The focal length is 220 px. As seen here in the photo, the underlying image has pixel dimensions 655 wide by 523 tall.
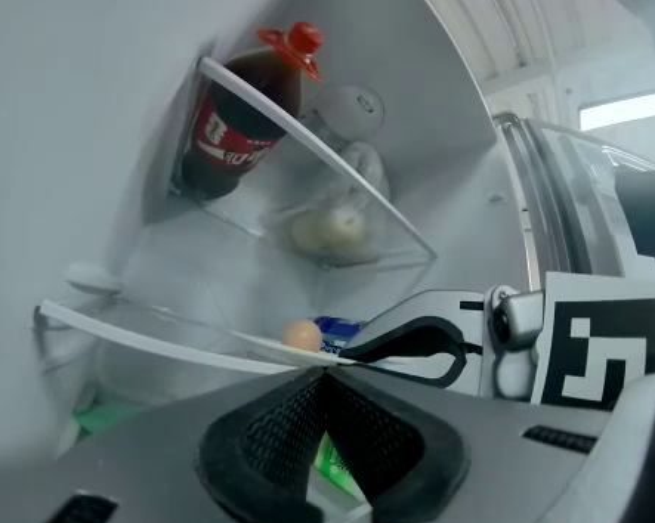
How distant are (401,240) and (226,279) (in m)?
0.338

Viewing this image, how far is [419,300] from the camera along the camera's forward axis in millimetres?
153

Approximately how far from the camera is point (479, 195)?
334mm

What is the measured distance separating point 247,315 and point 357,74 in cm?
45.9

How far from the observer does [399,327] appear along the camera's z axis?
0.153m

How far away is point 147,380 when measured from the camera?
27.0 centimetres

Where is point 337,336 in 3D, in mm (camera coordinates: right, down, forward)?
(17, 123, 356)

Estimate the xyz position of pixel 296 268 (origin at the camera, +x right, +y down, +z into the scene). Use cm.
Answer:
(-6.9, 1.5, 49.3)

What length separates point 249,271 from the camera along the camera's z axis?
0.421 meters

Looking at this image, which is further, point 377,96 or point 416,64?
point 377,96

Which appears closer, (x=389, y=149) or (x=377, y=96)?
(x=377, y=96)

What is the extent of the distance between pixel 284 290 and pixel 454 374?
0.388m

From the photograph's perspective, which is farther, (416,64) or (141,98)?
(416,64)

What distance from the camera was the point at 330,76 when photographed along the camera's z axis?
11.63 inches

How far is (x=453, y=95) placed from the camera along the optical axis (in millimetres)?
285

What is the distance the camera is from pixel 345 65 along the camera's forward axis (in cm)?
27.7

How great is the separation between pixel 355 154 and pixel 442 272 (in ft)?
0.861

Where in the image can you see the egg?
(299, 336)
